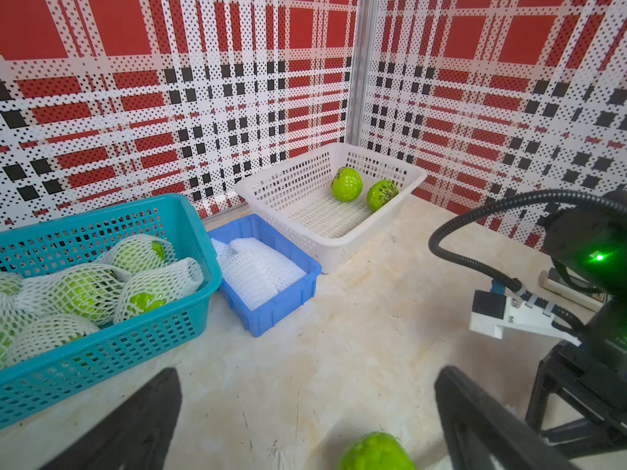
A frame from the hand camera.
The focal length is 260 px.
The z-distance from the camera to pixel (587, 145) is 49.8 centimeters.
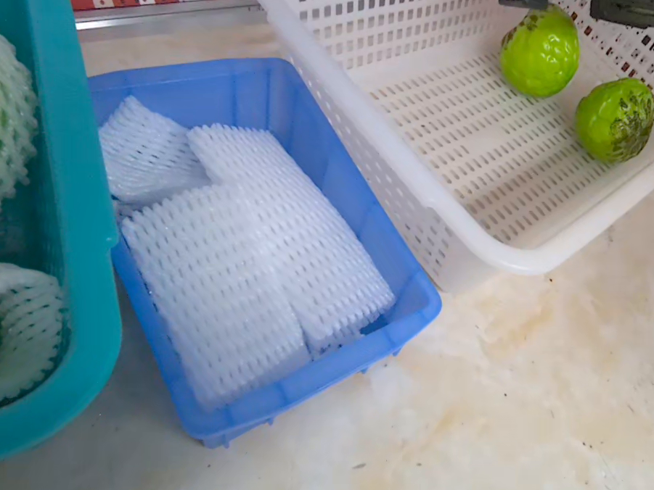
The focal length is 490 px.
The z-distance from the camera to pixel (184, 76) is 32.2 centimeters.
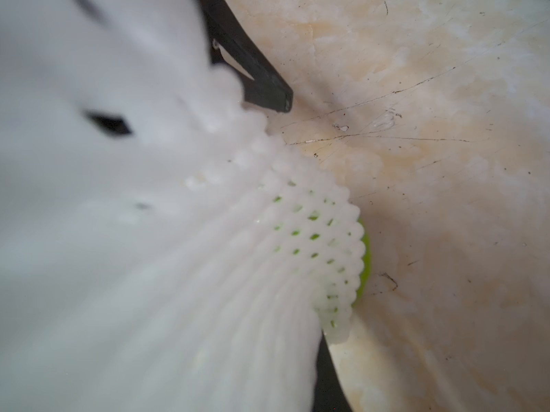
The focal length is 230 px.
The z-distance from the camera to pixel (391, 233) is 16.1 centimeters.
